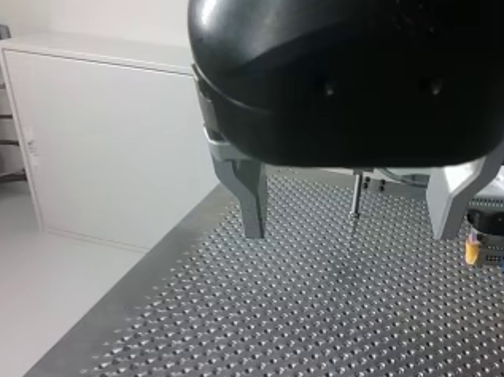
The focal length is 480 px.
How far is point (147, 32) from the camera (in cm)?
164.8
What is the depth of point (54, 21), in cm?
170.6
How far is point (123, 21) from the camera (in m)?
1.648
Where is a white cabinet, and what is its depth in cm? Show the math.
Position in the image: (107, 150)
Opposite edges: (90, 35), (136, 250)
Apparent size = √((136 − 90)² + (250 − 35)²) = 220 px
Physical size ≈ 76.8 cm
Distance from the camera = focal length × physical size ÷ apparent size = 480 × 76.8 ÷ 220 = 167.6 cm
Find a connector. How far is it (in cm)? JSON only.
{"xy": [498, 253], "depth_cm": 51.0}
